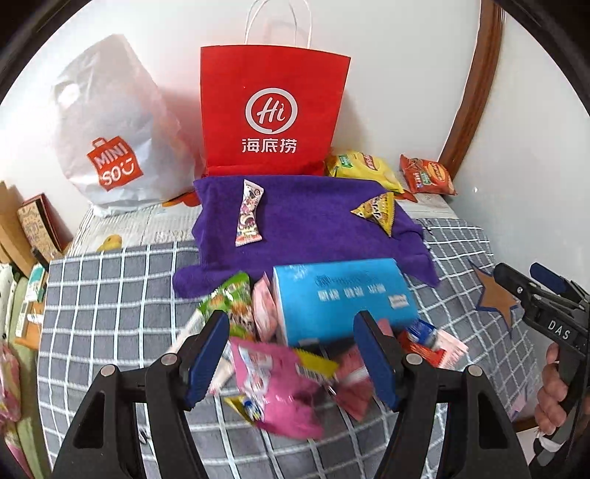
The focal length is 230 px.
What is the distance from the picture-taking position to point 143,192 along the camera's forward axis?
32.5 cm

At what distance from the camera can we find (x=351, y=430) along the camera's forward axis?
0.588 feet

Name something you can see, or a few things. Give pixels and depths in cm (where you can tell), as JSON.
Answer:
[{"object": "purple towel", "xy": [310, 224], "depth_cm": 36.7}, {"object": "long pink-and-white snack stick", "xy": [250, 213], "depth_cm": 32.7}, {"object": "yellow triangular chip packet", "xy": [380, 211], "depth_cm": 34.9}, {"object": "red paper bag", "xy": [273, 114], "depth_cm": 31.6}, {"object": "white plastic bag", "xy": [111, 128]}, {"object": "blue box", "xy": [343, 299], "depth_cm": 22.3}]

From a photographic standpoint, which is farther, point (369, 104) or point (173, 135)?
point (369, 104)

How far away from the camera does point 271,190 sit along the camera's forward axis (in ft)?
1.291

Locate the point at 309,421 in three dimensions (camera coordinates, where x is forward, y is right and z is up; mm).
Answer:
(163, 16, -148)

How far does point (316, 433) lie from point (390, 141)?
2.122 ft

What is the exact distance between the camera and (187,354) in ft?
0.244

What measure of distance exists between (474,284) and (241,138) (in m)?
0.506

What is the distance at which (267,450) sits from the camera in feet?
0.522

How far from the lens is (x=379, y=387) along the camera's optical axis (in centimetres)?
7.1

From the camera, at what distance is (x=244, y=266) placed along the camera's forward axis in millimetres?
292

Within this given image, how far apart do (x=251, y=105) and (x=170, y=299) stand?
1.013 ft

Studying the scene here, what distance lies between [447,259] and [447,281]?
0.200ft

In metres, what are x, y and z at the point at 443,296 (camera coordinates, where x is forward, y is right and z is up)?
(0.307, 0.248, -0.066)

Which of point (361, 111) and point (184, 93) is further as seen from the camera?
point (361, 111)

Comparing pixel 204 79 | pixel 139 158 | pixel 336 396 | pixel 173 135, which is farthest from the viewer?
pixel 173 135

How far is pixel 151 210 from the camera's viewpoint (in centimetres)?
35.3
